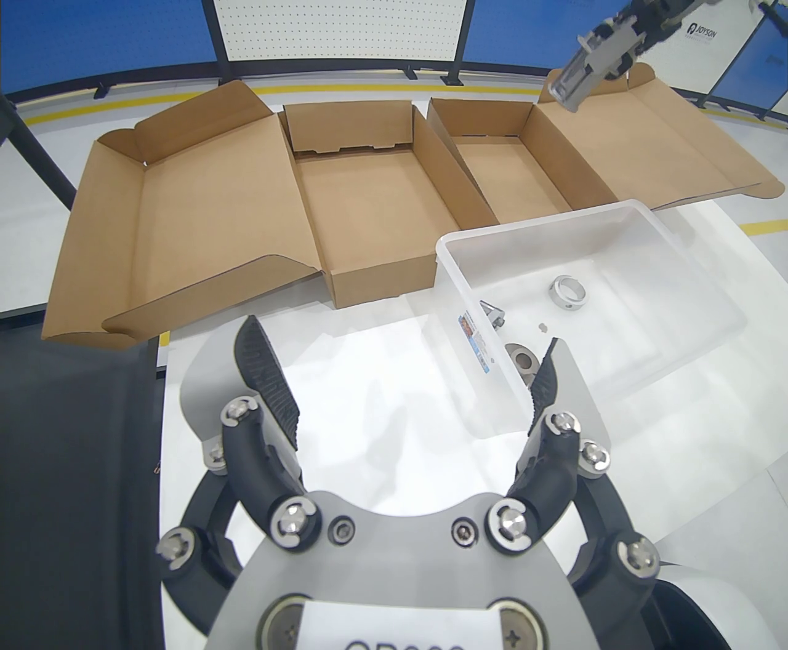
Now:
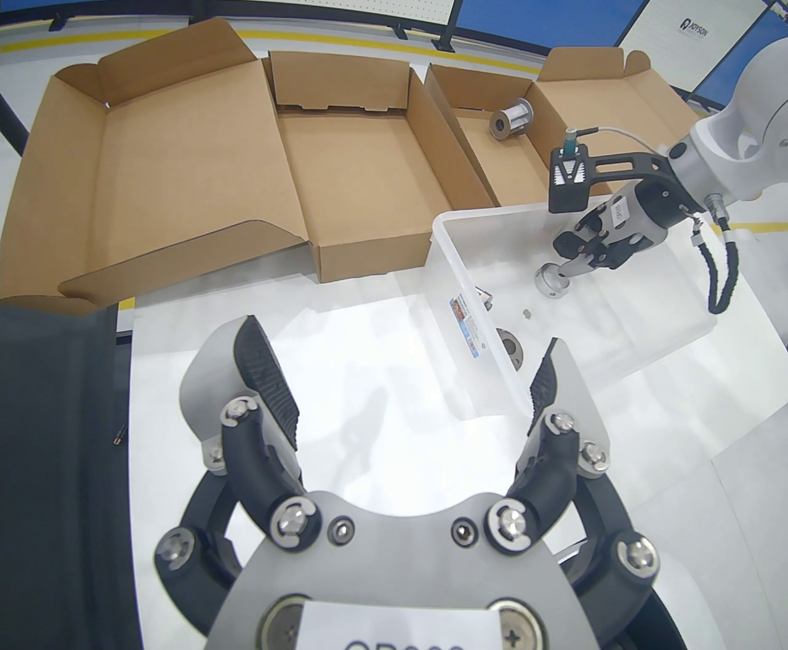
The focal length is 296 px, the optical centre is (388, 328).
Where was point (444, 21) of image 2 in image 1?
[451, 57]
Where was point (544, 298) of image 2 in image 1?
[561, 311]
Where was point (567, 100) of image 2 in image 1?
[570, 118]
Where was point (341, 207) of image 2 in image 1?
[354, 238]
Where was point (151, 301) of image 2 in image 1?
[183, 333]
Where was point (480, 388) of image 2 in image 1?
[496, 405]
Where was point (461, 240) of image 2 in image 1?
[466, 259]
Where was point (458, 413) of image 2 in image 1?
[475, 431]
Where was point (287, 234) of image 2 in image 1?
[301, 266]
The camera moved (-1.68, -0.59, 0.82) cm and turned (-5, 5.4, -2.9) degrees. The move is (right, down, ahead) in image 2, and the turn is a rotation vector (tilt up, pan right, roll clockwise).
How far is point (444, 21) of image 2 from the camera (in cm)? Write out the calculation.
Match in image 1: (451, 57)
Lens distortion: too large to triangulate
Depth by eye ≈ 153.1 cm
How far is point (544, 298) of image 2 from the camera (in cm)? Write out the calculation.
Match in image 1: (561, 311)
Lens distortion: small
Without the rotation = (561, 311) rotated by (5, -5.4, 2.9) degrees = (528, 294)
Disparity in x = 528 - 544 = -16 px
Pixels from centre = 528 - 388 = 140 px
Depth = (focal length × move right - pixels from centre × move ahead) / disparity = (296 × (-1.68) - 140 × 0.82) / (-16) = (-497.28 - 114.8) / (-16) = -612.08 / (-16) = 38.3 cm
